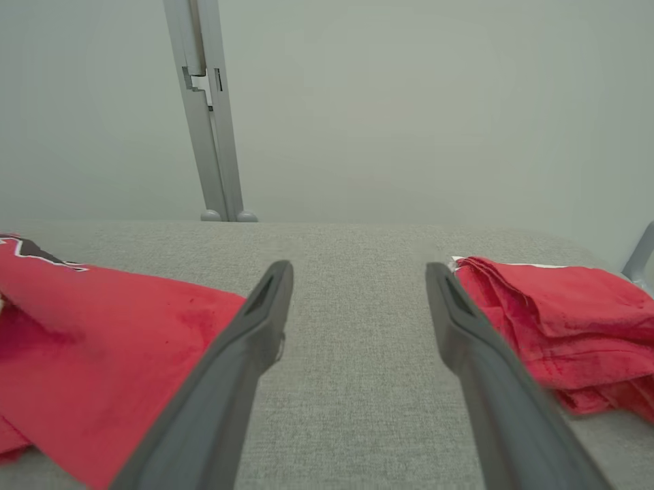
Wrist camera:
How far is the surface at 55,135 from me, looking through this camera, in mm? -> 624 millimeters
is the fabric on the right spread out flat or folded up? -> it's folded up into a layered stack.
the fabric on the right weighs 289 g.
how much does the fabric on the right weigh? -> 289 g
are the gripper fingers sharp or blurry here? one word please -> blurry
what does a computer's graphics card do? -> it renders images and video so they can be shown on a screen.
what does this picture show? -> a gripper's two grey fingers reach over a pale grey surface with red fabric on the left and right, in front of a plain light wall or panel.
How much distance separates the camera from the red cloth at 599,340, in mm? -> 176 millimeters
